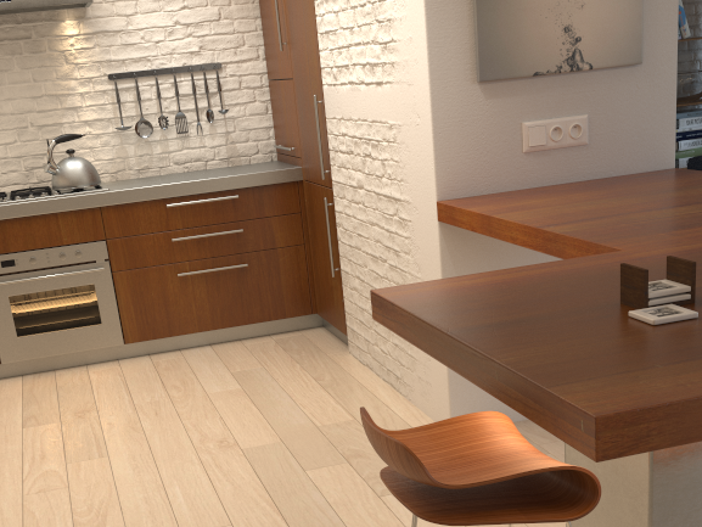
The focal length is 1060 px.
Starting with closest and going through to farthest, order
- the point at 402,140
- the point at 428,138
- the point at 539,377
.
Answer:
the point at 539,377, the point at 428,138, the point at 402,140

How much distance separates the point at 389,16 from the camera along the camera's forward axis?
435 centimetres

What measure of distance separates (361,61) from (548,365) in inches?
123

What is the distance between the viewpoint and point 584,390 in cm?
168

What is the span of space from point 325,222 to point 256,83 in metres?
1.24

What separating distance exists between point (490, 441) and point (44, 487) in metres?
2.45

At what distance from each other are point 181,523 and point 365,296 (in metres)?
1.89

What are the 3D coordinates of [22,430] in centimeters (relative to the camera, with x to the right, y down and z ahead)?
(-153, 76, 489)

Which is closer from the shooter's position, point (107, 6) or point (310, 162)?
point (310, 162)

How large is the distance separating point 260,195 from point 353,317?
3.31ft

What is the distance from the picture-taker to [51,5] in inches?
228

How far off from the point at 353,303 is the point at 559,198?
1.81 meters

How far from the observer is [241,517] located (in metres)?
3.60

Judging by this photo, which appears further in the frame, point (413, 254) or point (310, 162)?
point (310, 162)

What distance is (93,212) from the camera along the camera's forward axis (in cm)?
584

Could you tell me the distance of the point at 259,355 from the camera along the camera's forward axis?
5.81 m

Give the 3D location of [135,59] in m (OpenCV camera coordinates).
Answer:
(-1.22, -1.12, 6.40)

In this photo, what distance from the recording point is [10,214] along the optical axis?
571 centimetres

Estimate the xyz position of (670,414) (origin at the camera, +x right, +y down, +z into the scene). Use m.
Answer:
(0.48, 0.22, 1.58)

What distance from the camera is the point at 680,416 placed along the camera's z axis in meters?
1.59

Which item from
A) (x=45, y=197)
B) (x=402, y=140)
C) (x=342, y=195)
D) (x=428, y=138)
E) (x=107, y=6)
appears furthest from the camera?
(x=107, y=6)

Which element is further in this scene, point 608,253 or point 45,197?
point 45,197

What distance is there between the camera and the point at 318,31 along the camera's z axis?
5.39 m
